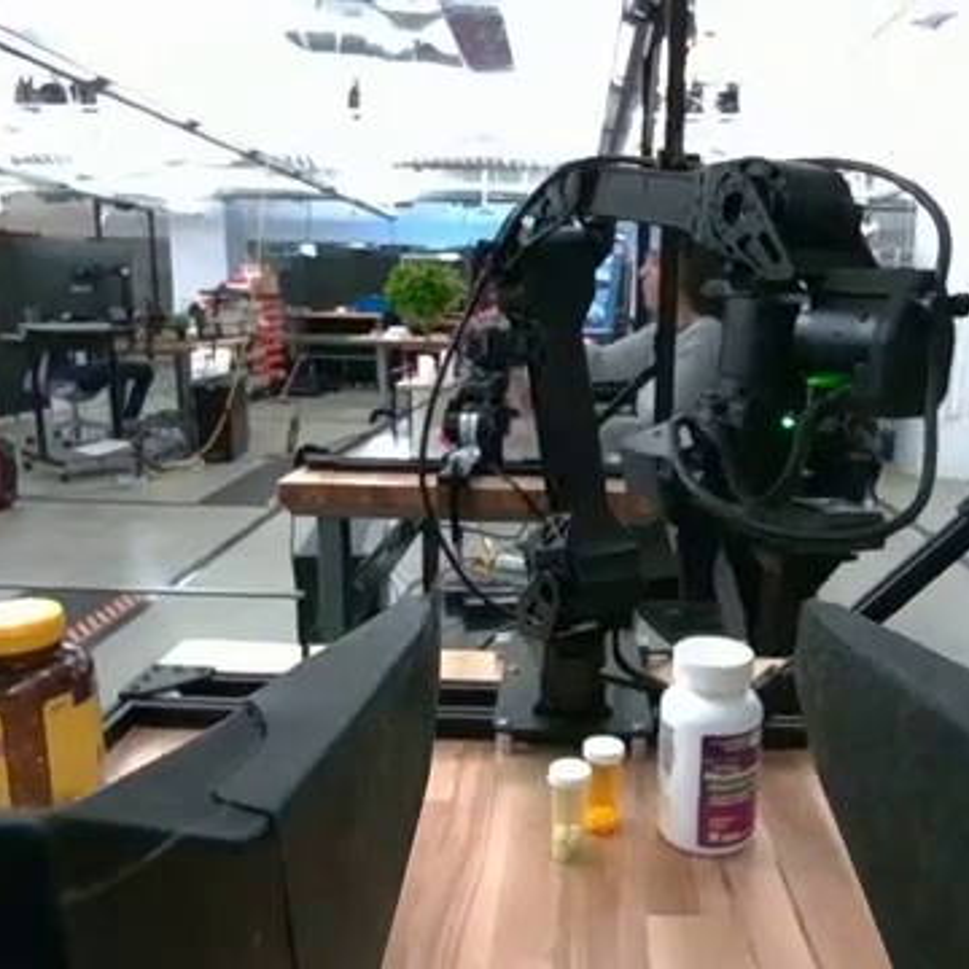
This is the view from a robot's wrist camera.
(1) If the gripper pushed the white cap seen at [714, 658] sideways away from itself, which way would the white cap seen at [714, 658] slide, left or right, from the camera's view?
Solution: right
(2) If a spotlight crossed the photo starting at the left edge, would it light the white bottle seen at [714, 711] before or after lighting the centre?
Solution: after
